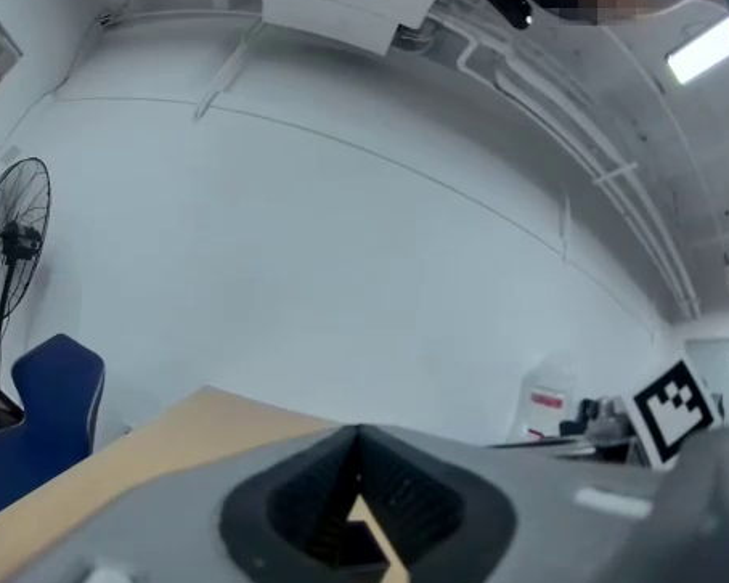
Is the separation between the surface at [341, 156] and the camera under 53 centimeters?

Nope.

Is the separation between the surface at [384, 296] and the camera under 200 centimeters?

Yep.

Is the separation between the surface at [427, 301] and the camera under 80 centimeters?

Nope.

